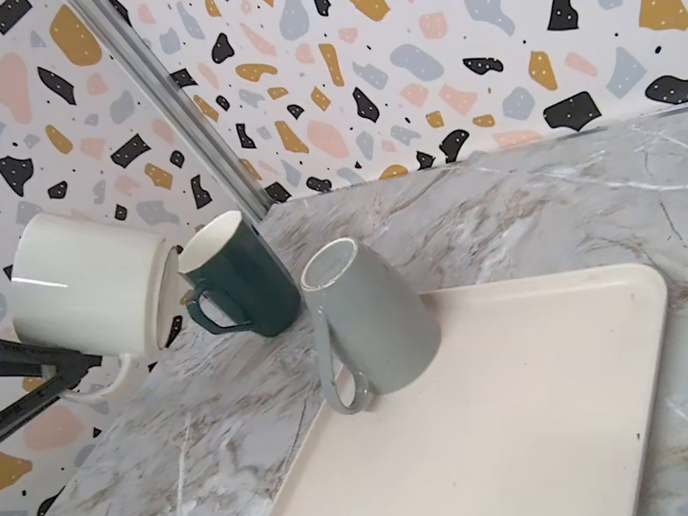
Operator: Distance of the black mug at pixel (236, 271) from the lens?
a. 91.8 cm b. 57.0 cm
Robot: b
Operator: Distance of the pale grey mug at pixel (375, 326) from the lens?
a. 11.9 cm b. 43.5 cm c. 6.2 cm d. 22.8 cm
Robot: b
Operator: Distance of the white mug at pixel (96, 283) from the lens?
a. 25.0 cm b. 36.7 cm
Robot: b
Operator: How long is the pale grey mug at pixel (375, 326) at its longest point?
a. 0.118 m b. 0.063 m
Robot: a
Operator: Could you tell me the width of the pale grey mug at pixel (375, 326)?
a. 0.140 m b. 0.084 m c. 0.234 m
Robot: b
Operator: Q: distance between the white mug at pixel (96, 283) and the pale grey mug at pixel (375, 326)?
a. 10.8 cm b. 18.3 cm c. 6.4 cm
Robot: b
